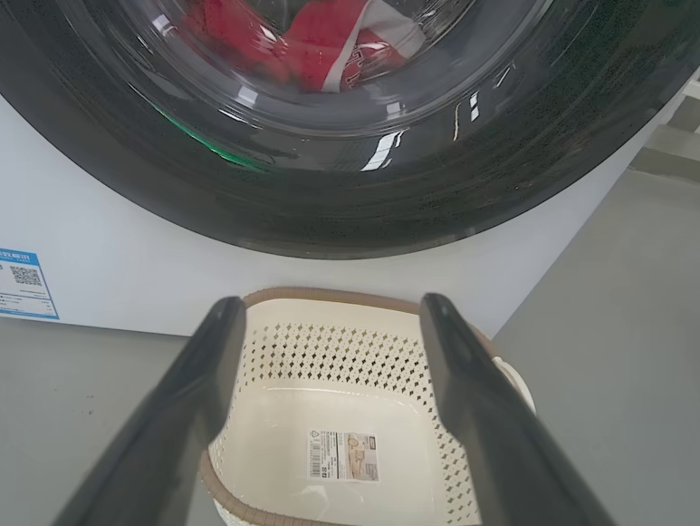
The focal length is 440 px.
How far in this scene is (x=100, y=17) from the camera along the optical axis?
32.5 cm

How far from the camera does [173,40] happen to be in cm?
36.0

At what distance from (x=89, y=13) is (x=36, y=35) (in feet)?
0.135

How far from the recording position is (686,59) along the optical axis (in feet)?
0.983

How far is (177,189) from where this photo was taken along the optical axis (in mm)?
393

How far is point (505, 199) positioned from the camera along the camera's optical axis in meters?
0.378

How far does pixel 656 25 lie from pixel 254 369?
0.500 metres

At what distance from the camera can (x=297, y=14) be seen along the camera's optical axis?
40.6cm

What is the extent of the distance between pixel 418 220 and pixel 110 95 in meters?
0.275

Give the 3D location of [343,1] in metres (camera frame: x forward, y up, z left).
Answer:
(0.397, 0.234, 0.006)

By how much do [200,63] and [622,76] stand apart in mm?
324

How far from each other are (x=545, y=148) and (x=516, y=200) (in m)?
0.049

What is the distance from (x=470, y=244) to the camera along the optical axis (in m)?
0.468

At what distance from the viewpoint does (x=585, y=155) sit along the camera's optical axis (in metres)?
0.350

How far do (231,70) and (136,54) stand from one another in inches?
2.99

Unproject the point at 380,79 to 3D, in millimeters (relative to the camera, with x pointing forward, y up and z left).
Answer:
(397, 163, -27)

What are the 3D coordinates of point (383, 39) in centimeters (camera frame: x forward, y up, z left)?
(40.2, 20.1, -3.0)

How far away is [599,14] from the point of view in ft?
0.980
